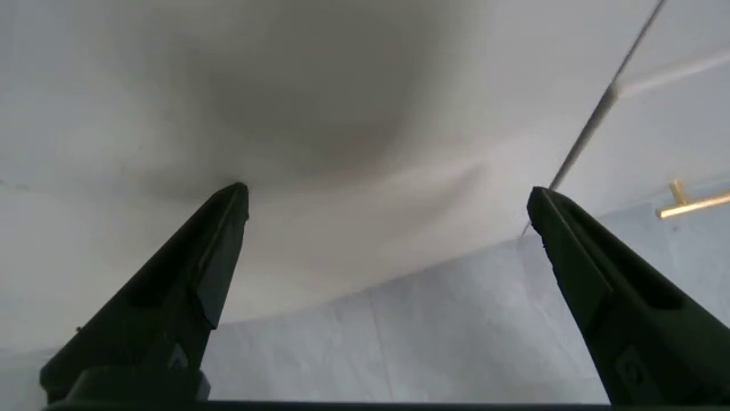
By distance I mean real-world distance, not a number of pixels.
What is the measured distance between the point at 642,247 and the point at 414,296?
0.380 m

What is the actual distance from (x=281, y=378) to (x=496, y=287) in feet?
1.516

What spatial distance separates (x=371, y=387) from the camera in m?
0.678

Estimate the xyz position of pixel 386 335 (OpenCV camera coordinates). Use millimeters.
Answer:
(44, 245, 690)

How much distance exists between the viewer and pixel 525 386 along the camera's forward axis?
59.4cm

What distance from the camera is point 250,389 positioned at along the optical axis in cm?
75.9

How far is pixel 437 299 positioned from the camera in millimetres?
674

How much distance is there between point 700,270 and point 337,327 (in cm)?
60.5

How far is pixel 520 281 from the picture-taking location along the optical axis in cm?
63.0

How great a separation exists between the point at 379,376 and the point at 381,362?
0.025 m

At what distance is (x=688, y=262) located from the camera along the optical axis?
1.803ft

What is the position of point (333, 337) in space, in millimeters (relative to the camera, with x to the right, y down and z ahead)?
(-57, 261, 724)

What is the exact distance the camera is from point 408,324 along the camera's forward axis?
68.1cm

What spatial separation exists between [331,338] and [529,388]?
361mm

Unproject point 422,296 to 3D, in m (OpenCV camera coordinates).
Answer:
(0.112, 0.170, 0.684)

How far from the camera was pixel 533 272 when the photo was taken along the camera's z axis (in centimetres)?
62.5

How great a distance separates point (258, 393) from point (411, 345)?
1.107ft

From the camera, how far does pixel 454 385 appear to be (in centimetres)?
63.1
